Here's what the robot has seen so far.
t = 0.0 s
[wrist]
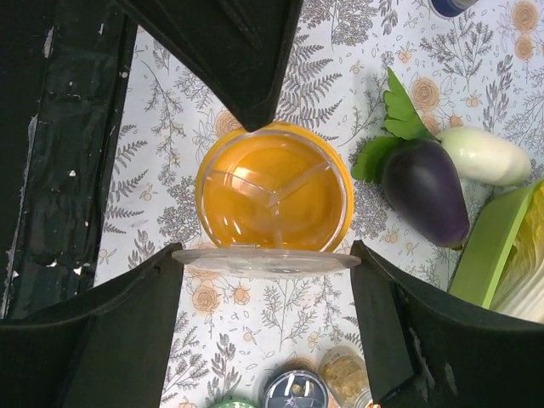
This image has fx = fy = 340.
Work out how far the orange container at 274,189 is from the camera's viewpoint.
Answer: about 18.0 cm
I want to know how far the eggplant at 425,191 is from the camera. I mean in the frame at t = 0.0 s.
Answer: about 33.5 cm
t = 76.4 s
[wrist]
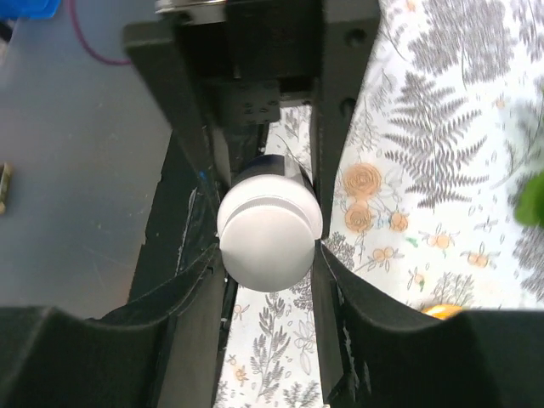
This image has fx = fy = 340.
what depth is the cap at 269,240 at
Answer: about 13.3 cm
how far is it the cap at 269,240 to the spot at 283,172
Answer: about 3.9 cm
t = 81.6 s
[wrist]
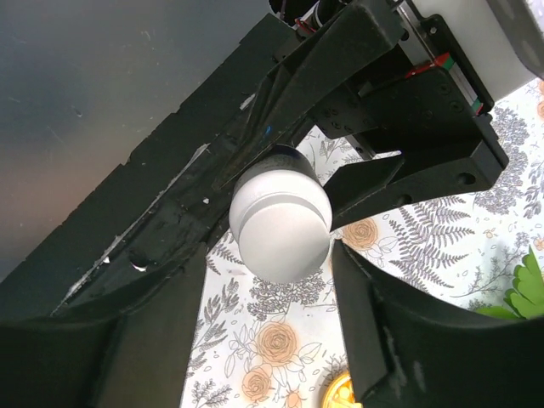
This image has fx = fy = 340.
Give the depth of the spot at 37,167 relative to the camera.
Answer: about 33.8 cm
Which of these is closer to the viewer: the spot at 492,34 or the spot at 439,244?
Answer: the spot at 492,34
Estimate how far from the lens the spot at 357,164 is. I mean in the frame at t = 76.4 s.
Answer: about 35.9 cm
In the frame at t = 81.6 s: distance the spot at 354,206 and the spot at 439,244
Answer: about 24.6 cm
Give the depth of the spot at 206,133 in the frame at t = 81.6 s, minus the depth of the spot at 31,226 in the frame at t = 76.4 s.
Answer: -8.7 cm
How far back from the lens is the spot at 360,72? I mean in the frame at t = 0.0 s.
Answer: about 38.8 cm
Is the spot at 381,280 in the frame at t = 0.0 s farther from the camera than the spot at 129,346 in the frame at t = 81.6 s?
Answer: yes
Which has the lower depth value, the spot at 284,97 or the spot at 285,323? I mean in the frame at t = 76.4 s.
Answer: the spot at 284,97
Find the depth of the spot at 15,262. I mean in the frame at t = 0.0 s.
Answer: about 32.5 cm
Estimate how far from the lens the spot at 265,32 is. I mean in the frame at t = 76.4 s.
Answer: about 14.1 cm
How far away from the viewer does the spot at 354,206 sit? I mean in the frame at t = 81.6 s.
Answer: about 18.1 cm
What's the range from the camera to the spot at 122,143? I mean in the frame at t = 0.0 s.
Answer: about 34.0 cm
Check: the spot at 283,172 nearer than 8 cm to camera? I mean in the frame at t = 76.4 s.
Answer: no
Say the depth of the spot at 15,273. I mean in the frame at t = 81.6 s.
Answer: about 30.9 cm
